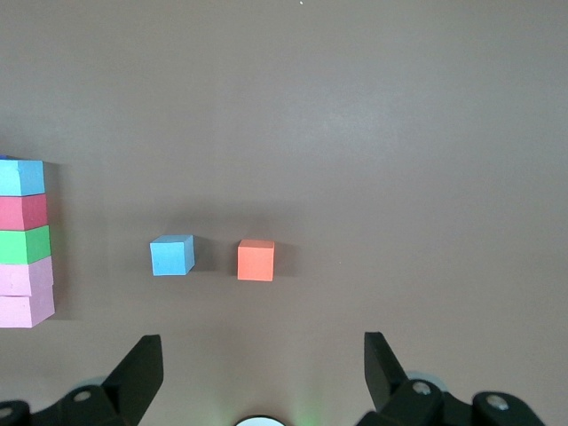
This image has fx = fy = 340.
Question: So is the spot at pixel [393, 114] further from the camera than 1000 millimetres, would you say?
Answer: No

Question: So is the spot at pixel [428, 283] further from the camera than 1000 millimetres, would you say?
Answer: No

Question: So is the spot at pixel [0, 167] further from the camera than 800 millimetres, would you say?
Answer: No

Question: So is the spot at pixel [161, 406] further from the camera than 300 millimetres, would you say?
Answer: Yes

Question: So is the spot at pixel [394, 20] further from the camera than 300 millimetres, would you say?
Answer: Yes

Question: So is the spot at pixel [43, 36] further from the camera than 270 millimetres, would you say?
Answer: Yes

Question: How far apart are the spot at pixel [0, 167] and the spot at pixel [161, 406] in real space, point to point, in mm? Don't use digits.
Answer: Five hundred forty-six millimetres

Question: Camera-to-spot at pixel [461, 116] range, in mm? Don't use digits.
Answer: Six hundred thirteen millimetres

